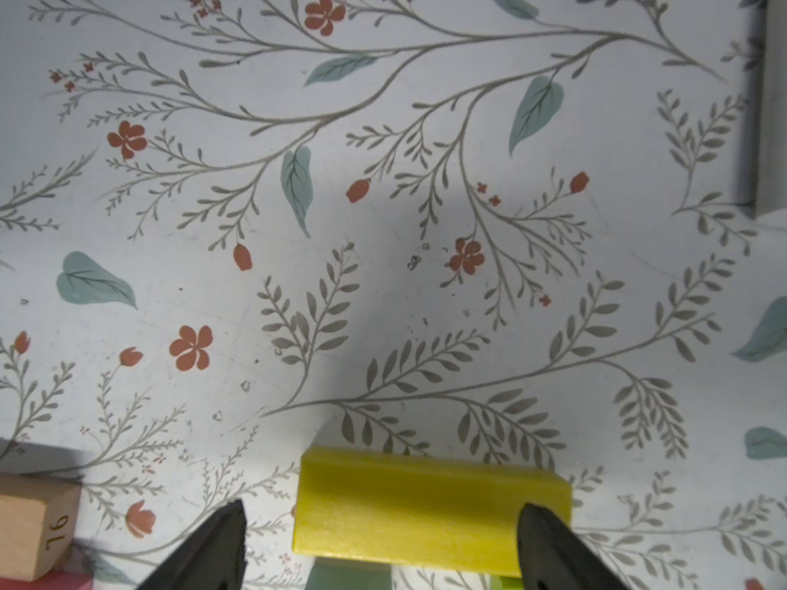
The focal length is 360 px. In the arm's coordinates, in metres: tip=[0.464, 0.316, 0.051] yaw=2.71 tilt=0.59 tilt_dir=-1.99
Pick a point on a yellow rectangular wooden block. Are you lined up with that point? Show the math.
Yellow rectangular wooden block: at (432, 509)
Spot straight below the gripper: (390, 495)
Gap right in the picture ≈ 0.014 m
Gap up in the picture ≈ -0.004 m
Picture right, in the arm's axes = (cos(yaw), sin(yaw)) = (cos(2.71), sin(2.71)) = (-0.908, 0.418)
Picture up, in the arm's axes = (-sin(yaw), cos(yaw)) = (-0.418, -0.908)
Move = gap right × picture right + gap up × picture up = 0.014 × (-0.908, 0.418) + (-0.004) × (-0.418, -0.908) = (-0.011, 0.009) m
Goal = tip + move = (0.464, 0.316) + (-0.011, 0.009) = (0.453, 0.325) m
Distance to move = √((-0.011)² + 0.009²) = 0.014 m
Lined up (within 0.02 m)? 0.014 < 0.02, so yes
